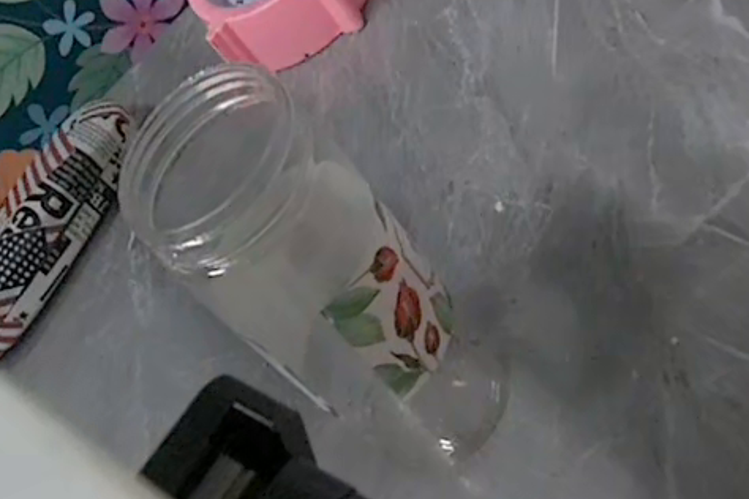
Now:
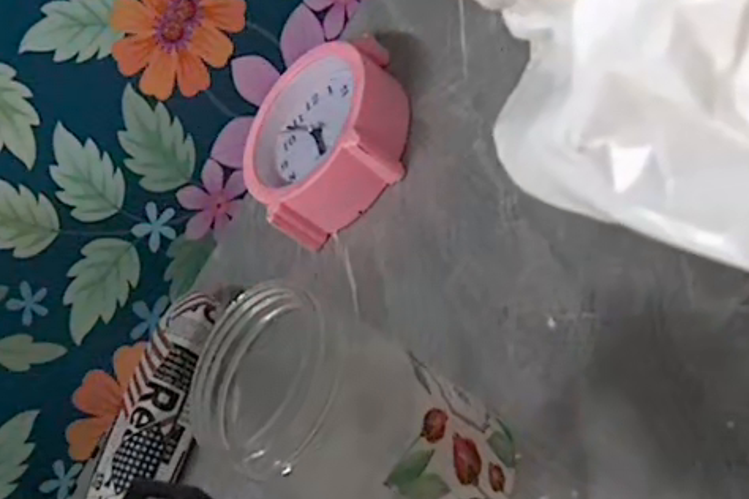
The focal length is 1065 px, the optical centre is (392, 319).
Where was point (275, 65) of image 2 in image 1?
out of view
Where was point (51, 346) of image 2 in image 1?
out of view
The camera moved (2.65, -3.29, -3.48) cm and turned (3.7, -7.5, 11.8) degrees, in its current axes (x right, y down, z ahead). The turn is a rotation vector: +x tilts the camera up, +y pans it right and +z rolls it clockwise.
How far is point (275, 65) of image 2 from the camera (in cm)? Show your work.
Match in image 1: out of view, so can't triangulate
Depth ~ 79.7 cm
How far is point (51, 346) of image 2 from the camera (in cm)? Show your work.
Match in image 1: out of view, so can't triangulate
Depth ~ 77.0 cm
